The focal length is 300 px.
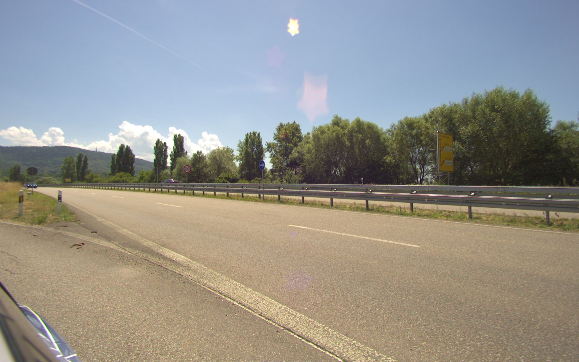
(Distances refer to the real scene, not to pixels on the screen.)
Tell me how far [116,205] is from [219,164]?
56.2 m

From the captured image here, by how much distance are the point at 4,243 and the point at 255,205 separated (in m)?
9.60

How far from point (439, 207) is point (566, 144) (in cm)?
1861

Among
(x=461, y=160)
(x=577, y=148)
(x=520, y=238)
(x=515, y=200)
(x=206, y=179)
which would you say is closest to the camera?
(x=520, y=238)

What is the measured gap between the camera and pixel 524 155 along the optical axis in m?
25.4

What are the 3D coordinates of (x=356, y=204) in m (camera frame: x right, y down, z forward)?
(3.41, 1.14, 14.40)

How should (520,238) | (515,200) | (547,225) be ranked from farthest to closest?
(515,200), (547,225), (520,238)

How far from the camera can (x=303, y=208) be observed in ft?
44.1

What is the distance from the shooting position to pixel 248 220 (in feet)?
33.1

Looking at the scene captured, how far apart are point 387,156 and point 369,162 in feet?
22.1

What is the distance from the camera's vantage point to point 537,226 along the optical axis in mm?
7849

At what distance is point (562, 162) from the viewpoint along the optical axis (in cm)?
2272

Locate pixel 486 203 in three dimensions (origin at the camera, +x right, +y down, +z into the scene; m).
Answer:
(6.24, 0.70, 9.32)

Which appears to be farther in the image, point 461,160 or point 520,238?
point 461,160

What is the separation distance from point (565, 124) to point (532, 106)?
8.13 meters

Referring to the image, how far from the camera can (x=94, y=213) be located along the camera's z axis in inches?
518

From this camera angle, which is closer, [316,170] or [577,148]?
[577,148]

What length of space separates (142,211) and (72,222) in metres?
3.45

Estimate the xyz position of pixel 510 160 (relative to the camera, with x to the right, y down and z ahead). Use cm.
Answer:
(2035, -168, 2712)

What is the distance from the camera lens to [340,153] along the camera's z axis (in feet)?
122

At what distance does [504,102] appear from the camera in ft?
82.0

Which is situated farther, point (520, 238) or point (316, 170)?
point (316, 170)

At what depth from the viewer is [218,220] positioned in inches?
397
